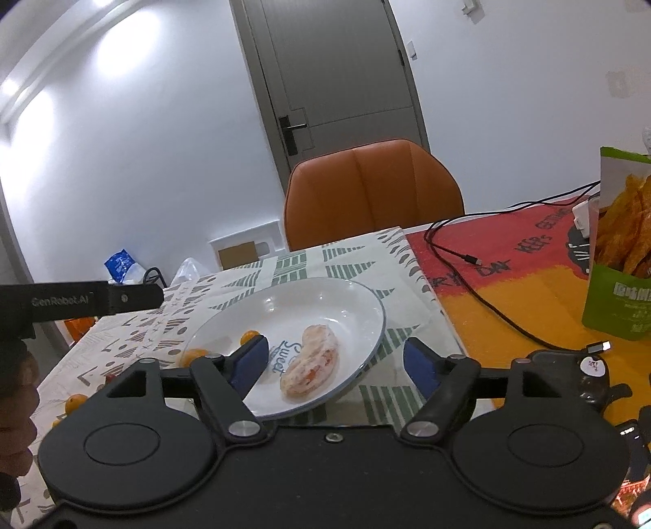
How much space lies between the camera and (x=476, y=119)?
1001 millimetres

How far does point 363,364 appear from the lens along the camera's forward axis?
0.210 meters

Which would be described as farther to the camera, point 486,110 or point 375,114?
point 375,114

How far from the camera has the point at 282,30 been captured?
1.324 metres

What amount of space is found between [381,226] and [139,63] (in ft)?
6.136

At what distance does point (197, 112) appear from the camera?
148.2cm

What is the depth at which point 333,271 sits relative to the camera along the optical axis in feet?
1.486

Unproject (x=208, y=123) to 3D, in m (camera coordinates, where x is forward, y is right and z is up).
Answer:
(1.518, -0.739, 0.846)

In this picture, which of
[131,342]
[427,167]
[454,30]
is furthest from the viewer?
[454,30]

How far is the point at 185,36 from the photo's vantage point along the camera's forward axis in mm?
1268

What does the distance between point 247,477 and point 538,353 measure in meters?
0.223

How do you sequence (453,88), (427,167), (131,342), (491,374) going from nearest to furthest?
(491,374) → (131,342) → (427,167) → (453,88)

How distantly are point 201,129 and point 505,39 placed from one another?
1.597 m

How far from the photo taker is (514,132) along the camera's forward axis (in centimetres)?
78.3

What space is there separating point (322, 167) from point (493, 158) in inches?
26.57

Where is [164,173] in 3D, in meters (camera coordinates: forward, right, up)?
(1.608, -1.054, 0.589)

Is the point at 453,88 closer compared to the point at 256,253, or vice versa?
the point at 453,88

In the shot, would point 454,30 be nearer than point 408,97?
Yes

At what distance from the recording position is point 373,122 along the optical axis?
5.150 ft

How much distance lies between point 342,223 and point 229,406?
0.746 meters

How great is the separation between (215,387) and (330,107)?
1730 mm

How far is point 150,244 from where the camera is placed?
178.0 centimetres

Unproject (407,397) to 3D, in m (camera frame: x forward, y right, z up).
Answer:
(0.215, 0.056, -0.099)
